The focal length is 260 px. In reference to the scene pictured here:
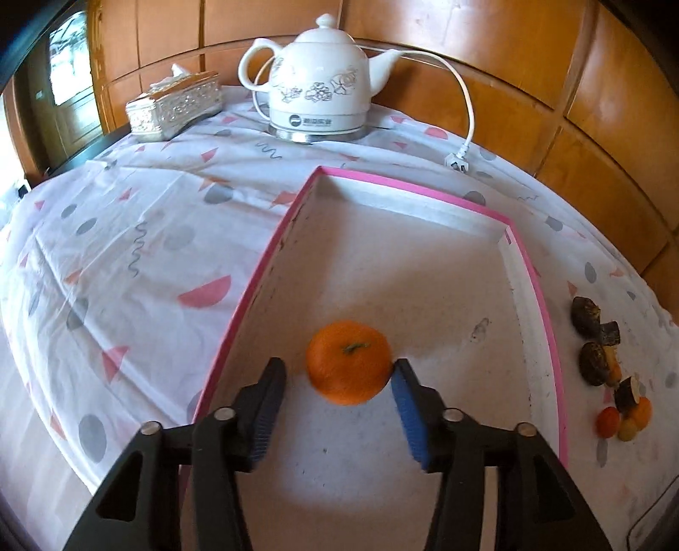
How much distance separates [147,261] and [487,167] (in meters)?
0.469

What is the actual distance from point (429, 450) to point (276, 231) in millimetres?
138

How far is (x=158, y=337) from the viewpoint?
0.136m

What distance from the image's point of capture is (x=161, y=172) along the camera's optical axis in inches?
9.60

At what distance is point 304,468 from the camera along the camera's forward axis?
0.105 metres

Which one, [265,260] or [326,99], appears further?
[326,99]

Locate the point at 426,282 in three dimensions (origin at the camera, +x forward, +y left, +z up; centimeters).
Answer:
(18.1, -6.4, 0.9)

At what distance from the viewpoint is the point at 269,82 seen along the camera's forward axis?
0.269 meters

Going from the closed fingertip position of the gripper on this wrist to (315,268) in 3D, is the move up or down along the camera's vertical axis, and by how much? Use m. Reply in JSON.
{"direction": "up", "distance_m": 0.053}

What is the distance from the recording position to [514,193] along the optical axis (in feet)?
1.016

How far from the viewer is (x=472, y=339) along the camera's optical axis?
0.157 m

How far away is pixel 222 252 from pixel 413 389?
6.45 inches

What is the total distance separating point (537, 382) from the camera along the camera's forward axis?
0.427 feet

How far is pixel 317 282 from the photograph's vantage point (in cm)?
16.9

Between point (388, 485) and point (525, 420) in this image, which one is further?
point (525, 420)

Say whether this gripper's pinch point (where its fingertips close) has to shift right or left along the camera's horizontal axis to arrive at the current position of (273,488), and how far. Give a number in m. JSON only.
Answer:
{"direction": "left", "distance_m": 0.030}

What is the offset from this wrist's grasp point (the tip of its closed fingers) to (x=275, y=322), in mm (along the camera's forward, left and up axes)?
(18, 36, 19)

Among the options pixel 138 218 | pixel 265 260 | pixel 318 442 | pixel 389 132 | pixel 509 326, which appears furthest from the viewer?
pixel 389 132

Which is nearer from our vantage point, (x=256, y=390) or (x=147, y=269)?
(x=256, y=390)

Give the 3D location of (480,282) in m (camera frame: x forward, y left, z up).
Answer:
(0.187, -0.114, 0.010)

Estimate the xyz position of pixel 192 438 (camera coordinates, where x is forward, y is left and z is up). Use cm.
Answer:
(6.3, 4.5, -4.5)

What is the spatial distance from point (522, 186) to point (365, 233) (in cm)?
33.1

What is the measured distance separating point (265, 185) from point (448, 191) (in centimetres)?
18.9

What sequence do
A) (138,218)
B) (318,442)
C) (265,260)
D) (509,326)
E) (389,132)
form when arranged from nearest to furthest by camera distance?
1. (318,442)
2. (265,260)
3. (509,326)
4. (138,218)
5. (389,132)

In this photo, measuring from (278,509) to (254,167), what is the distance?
0.981 ft

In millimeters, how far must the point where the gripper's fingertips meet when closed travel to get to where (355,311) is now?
40

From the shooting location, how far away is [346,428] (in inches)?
4.68
